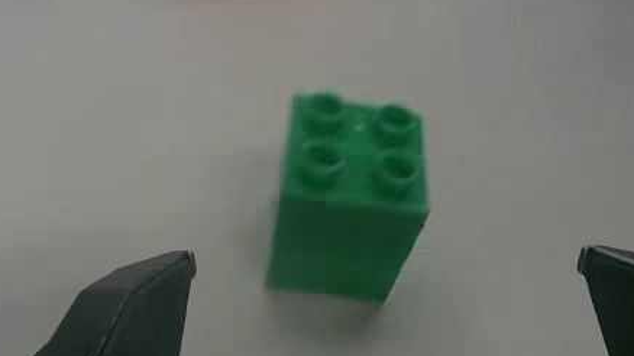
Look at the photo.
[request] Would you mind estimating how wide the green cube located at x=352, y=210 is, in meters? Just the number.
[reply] 0.030
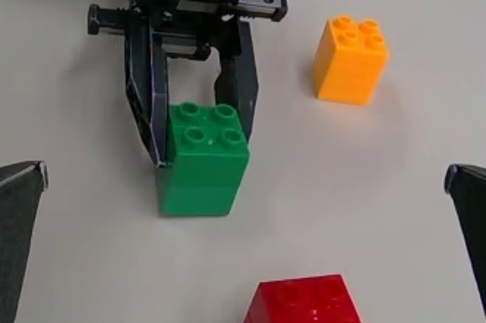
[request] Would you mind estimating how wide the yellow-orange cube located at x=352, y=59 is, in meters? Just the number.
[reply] 0.038
